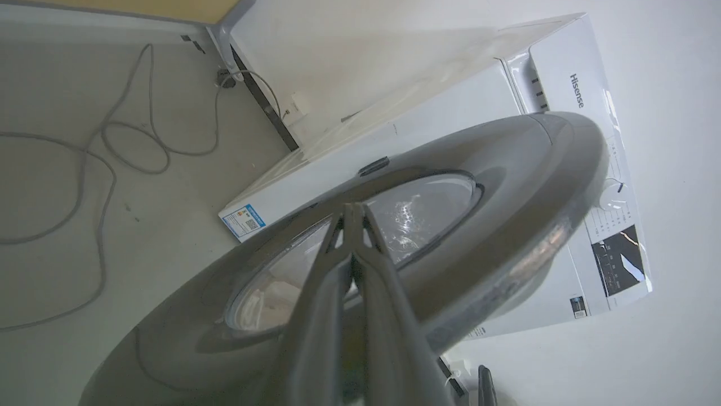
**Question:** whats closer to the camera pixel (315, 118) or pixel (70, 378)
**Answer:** pixel (70, 378)

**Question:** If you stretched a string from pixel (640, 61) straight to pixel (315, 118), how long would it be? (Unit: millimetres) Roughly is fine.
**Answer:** 994 millimetres

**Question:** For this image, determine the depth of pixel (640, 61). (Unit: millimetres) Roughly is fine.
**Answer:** 675 millimetres

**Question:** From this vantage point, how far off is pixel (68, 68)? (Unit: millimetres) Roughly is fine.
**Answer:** 527 millimetres

